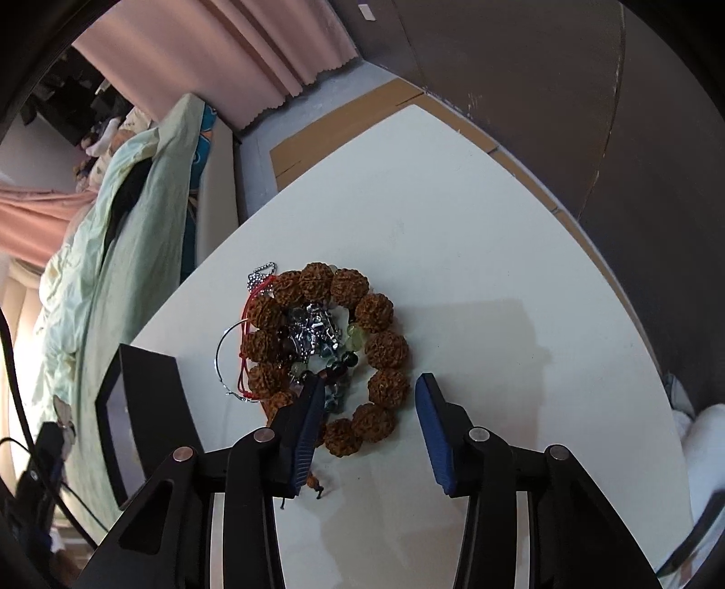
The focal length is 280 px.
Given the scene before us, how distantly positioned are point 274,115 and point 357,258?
5.045 feet

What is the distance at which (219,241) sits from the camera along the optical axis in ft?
2.116

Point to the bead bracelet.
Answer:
(383, 349)

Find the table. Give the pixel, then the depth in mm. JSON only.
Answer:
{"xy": [499, 254], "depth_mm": 125}

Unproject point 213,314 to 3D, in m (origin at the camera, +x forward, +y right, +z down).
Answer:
(0.199, -0.122, 0.002)

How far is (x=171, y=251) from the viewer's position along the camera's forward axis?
0.453 metres

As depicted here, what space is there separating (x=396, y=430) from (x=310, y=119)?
4.301 feet

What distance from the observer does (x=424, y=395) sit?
0.105 m

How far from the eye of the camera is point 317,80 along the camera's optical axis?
1144 millimetres

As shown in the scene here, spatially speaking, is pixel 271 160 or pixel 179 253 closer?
pixel 179 253

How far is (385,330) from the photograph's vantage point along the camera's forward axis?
0.426 ft

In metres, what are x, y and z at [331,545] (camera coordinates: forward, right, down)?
(0.115, -0.019, 0.131)

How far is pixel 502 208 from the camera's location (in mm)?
129

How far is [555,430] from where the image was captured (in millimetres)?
93

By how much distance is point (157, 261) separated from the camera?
40.7cm

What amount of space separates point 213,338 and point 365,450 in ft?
0.469

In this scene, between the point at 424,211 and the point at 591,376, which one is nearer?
the point at 591,376

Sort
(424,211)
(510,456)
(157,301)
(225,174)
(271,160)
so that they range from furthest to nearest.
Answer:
1. (271,160)
2. (225,174)
3. (157,301)
4. (424,211)
5. (510,456)

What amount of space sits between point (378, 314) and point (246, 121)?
1588mm
